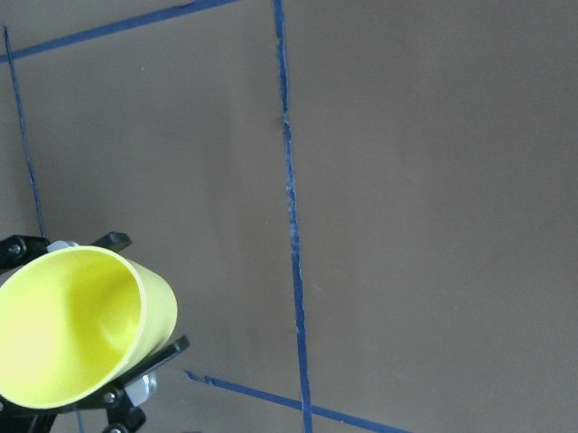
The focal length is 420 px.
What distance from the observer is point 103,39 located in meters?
0.448

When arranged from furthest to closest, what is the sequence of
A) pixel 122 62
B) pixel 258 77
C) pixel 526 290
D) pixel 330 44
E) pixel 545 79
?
pixel 122 62, pixel 258 77, pixel 330 44, pixel 526 290, pixel 545 79

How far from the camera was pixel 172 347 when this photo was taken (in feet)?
0.766

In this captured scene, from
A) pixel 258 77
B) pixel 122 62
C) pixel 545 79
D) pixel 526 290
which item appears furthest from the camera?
pixel 122 62

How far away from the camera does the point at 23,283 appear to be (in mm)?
218

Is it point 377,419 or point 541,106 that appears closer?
point 541,106

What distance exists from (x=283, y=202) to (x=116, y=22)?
263 mm

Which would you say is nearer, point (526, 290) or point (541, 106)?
point (541, 106)

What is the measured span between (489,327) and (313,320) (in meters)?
0.151

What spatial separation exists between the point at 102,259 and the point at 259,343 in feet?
0.781

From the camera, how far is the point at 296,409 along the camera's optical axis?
42.8 cm

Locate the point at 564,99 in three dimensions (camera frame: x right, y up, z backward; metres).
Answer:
(0.177, 0.075, -0.269)

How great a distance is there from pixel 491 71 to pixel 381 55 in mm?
79

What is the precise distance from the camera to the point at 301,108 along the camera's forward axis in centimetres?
35.7

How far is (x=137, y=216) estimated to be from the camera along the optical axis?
1.573 ft

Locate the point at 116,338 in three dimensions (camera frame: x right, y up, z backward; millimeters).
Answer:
(-106, -76, -255)

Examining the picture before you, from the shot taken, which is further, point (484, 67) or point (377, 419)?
point (377, 419)

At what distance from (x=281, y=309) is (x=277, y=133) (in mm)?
171

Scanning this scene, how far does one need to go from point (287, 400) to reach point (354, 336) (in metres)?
0.115

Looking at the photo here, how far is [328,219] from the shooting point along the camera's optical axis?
1.203ft

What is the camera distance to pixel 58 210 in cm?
54.8

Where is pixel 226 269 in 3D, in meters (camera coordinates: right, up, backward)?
(-0.066, -0.056, -0.433)

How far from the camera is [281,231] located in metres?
0.392
